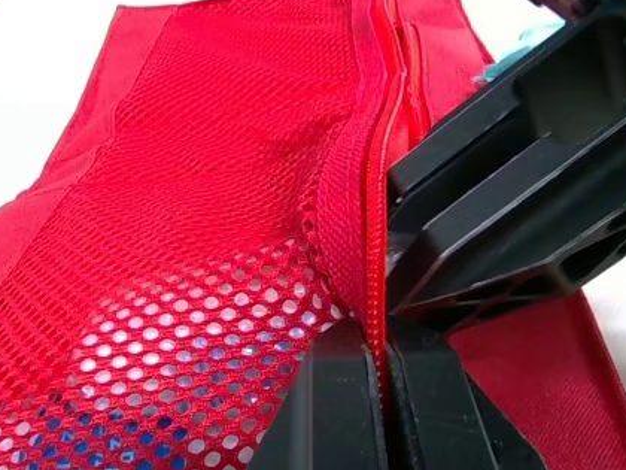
depth offset the spot at (23, 212) relative to the spot at (70, 469) = 7.4 centimeters.
camera-to-spot at (215, 67) distance = 20.3 centimeters.
depth to the spot at (570, 215) = 9.6 centimeters.
estimated depth of the spot at (313, 114) = 16.7 centimeters.
the spot at (276, 167) z-depth = 15.5 centimeters.
measured depth of the spot at (33, 427) = 10.5 centimeters.
